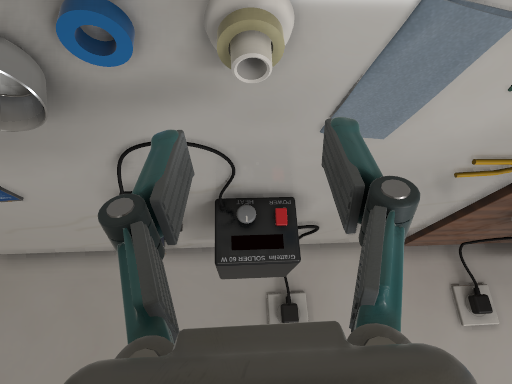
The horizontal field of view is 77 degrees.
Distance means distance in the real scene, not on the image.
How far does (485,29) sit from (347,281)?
0.607 meters

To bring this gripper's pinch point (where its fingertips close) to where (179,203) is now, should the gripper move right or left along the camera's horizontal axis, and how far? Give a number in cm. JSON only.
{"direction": "left", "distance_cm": 3.0}

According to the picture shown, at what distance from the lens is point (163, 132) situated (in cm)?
13.5

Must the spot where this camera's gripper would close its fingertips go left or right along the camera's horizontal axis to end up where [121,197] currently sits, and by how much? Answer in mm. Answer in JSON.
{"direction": "left", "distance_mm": 44}

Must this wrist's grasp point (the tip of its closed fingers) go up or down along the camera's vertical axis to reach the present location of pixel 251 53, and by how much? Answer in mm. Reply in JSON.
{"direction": "up", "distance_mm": 61}

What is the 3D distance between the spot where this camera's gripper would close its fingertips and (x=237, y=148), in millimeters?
197

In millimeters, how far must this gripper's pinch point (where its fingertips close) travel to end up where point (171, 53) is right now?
123

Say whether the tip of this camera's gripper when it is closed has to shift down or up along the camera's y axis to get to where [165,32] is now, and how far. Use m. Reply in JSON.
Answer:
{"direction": "up", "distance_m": 0.085}

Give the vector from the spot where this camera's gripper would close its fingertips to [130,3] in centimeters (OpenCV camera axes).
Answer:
(-7.0, -9.2, 4.2)

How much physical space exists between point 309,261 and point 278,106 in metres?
0.532

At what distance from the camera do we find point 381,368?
0.051 meters

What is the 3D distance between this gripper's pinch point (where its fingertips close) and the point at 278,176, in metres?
0.263

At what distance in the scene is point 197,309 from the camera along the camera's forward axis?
684 millimetres

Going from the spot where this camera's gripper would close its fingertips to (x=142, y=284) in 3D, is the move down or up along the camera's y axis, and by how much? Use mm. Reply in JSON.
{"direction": "down", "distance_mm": 36}

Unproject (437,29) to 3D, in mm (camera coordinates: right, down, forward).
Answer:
(113, -101, 200)

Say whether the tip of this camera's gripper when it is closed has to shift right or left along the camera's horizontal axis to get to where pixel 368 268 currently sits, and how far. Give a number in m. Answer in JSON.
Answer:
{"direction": "right", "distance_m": 0.028}

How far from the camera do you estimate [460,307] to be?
0.707m

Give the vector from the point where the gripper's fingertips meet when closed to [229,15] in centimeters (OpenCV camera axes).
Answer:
(-1.4, -8.3, 3.8)

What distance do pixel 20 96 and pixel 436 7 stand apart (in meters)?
0.286

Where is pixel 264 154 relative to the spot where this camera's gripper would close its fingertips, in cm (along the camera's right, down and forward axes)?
(0.9, -2.8, 20.8)
